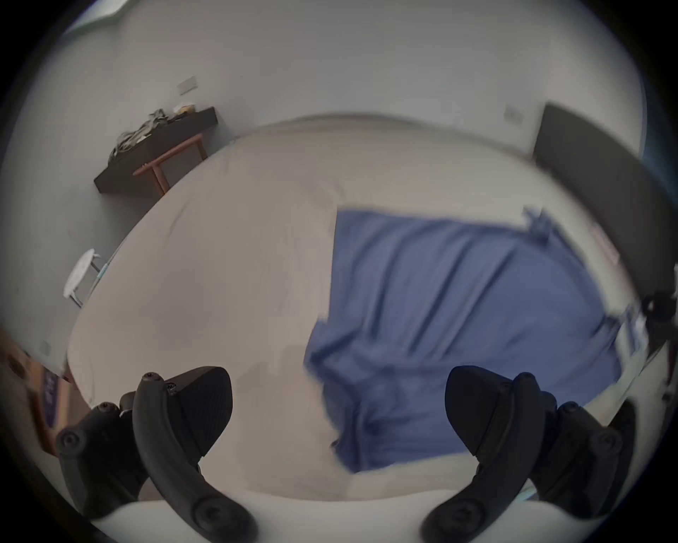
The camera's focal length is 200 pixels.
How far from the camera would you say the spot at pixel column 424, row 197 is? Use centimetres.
The camera sees the spot at pixel column 424, row 197 at a depth of 38.5 centimetres.

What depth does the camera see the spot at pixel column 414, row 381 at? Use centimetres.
The spot at pixel column 414, row 381 lies at roughly 17.9 centimetres from the camera.

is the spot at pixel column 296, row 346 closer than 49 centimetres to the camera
yes

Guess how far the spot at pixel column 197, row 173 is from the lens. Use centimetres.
The z-distance from the camera to the spot at pixel column 197, row 173 is 58.4 centimetres.

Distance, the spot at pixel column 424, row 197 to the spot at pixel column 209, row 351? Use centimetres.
The real-world distance between the spot at pixel column 424, row 197 and the spot at pixel column 209, row 351 is approximately 46.5 centimetres.

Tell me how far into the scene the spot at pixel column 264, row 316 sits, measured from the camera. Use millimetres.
The estimated depth of the spot at pixel column 264, row 316 from the camera is 234 millimetres.

